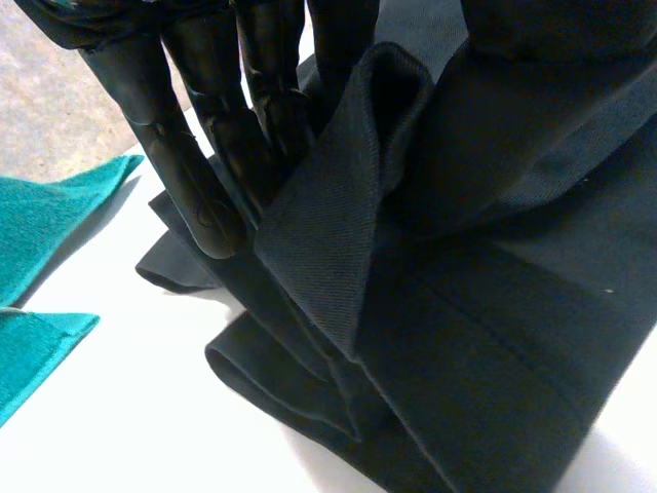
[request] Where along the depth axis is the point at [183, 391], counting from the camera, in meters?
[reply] 0.182 meters.
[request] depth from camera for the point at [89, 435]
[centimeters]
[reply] 18.0 centimeters.
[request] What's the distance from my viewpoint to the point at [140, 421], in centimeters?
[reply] 17.6 centimeters.
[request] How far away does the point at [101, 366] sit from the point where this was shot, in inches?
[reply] 8.4 inches.
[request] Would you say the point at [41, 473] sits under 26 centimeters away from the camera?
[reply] Yes.
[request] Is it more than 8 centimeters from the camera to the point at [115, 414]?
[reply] Yes.
